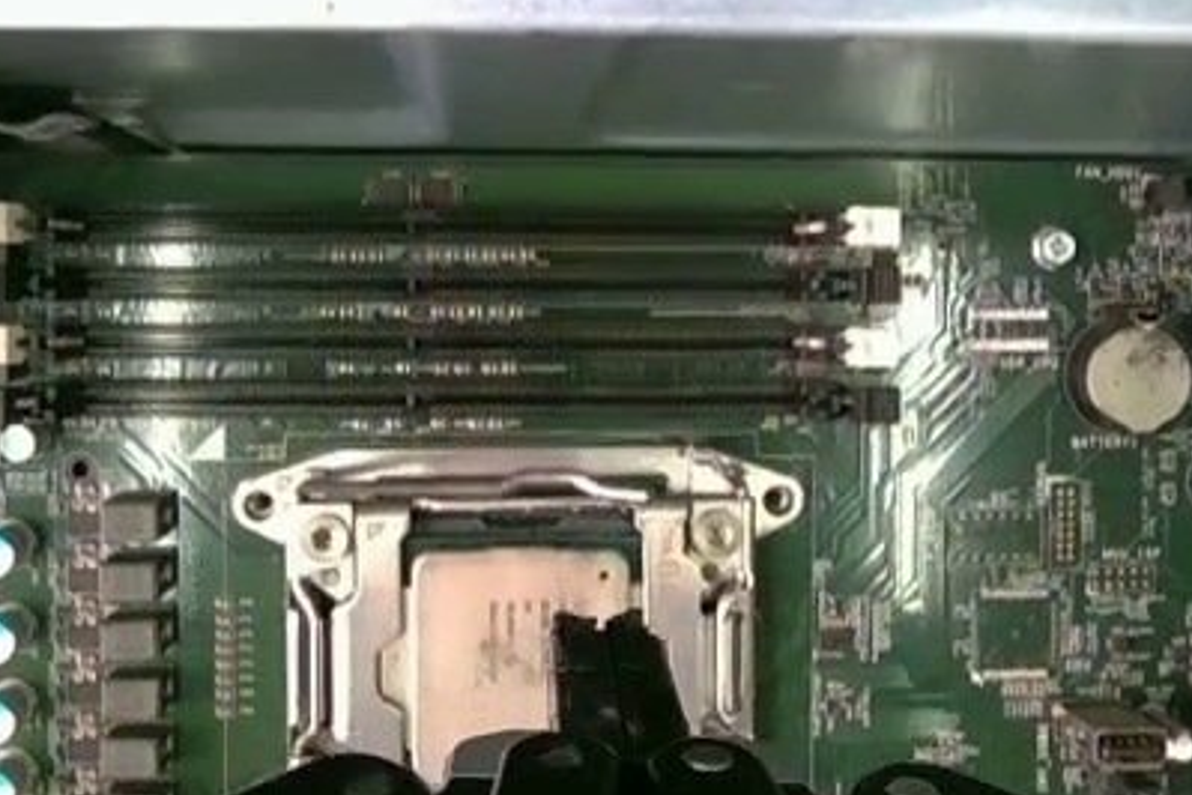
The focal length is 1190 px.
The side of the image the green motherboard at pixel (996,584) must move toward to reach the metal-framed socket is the left.
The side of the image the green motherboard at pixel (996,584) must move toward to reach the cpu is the left.
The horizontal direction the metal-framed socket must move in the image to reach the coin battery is right.
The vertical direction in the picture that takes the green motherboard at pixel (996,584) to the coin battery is up.
